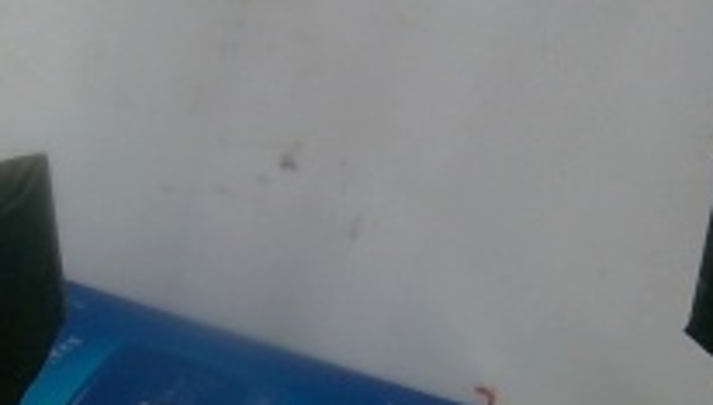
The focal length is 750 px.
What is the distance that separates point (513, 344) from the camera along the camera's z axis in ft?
1.107

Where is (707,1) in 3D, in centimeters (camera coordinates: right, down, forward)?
(14.0, -8.1, 30.7)

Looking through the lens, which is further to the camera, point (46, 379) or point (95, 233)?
point (95, 233)

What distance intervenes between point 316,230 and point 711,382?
0.180 m

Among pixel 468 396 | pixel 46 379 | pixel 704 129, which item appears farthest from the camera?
pixel 468 396

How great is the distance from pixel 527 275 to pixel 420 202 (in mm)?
56

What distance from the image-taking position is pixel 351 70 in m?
0.323

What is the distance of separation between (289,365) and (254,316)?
0.100 feet

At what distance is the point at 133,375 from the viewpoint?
0.914ft

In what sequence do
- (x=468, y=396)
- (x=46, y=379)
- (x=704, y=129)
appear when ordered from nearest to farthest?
1. (x=46, y=379)
2. (x=704, y=129)
3. (x=468, y=396)

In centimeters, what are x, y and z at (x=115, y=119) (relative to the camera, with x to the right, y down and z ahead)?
(-11.1, -3.8, 33.7)

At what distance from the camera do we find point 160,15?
1.072 ft

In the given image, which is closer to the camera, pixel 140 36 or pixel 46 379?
pixel 46 379

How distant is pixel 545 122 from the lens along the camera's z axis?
0.320 metres

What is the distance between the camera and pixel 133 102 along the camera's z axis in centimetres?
33.5

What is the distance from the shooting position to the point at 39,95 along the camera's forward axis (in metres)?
0.338

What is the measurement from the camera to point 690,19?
0.309 meters

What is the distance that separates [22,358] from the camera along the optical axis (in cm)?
8.5

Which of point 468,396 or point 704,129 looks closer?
point 704,129

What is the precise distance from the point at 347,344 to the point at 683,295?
0.145 meters

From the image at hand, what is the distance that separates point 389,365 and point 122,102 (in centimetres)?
17.0

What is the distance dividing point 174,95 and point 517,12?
0.153 meters

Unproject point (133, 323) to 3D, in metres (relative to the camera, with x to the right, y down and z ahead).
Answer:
(-0.098, 0.053, 0.324)
